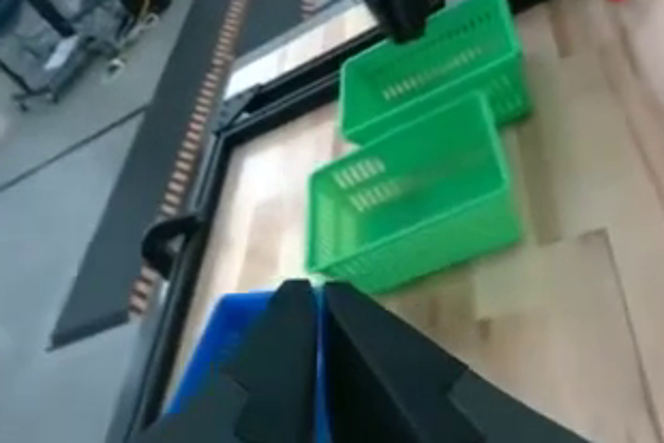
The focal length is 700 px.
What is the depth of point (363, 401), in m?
0.078
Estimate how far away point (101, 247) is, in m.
2.824
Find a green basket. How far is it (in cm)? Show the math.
Position in the image: (435, 180)
Opposite edges: (309, 237), (505, 163)
Apparent span = √((505 - 309)² + (237 - 163)²) = 210 px
Real span ≈ 15.8 cm
Distance = focal length × real span / apparent span = 700 × 15.8 / 210 = 52.7 cm
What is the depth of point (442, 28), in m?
0.611
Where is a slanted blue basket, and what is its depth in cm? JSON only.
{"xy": [228, 313], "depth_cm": 49.3}
